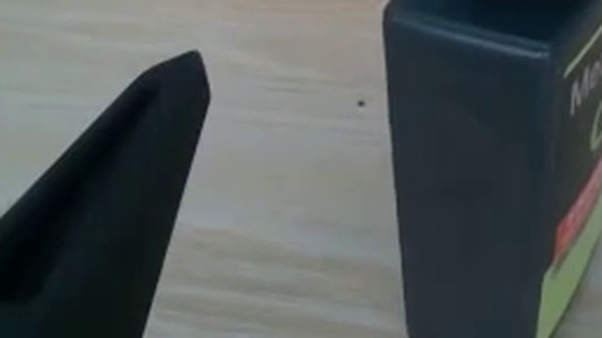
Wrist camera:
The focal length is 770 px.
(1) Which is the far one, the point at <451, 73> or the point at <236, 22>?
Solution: The point at <236, 22> is the farther one.
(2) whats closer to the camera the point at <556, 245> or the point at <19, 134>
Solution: Pretty sure it's the point at <556, 245>.
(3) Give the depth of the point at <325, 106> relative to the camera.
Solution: Around 10.9 inches.
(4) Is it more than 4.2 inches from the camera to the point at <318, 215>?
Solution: yes
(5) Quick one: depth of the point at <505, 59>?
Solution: It's about 4.8 inches away.
